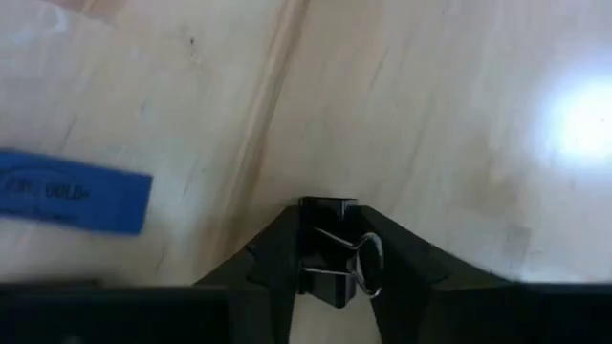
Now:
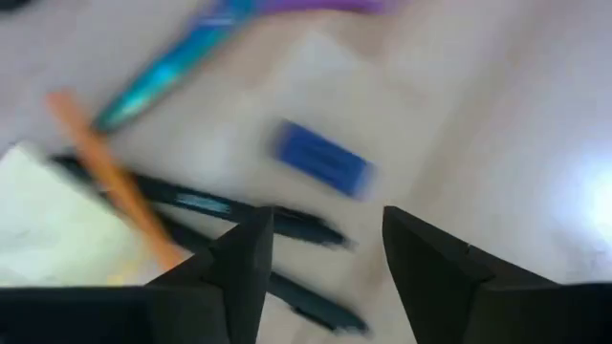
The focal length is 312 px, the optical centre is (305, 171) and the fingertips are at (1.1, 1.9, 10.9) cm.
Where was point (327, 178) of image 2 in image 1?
[53, 217]
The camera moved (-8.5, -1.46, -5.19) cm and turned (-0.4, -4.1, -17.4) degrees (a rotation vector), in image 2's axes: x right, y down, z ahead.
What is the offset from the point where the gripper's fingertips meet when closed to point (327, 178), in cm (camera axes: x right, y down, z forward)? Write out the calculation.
Same point in image 1: (53, 217)
Lens distortion: small
Corrected for the turn = (53, 217) rotated by (0.4, 4.1, 17.4) degrees = (86, 142)
Parallax in x = 86 − 327 = -241 px
Pixels from centre = 86 − 305 = -219 px
Depth = (focal length × move right − pixels from centre × move ahead) ÷ parallax = (312 × (-8.5) − (-219) × (-5.19)) ÷ (-241) = (-2652 − 1136.61) ÷ (-241) = -3788.61 ÷ (-241) = 15.7 cm
Right of the camera = (x − centre x) × depth ÷ focal length = (327 − 305) × 15.7 ÷ 312 = 1.1 cm
Down from the camera = (y − centre y) × depth ÷ focal length = (178 − 171) × 15.7 ÷ 312 = 0.4 cm
Offset = (right, down, depth) − fingertips = (1.1, 0.4, 15.7) − (1.1, 1.9, 10.9) = (0.0, -1.5, 4.8) cm
If I closed now, would that point be between the fingertips? no
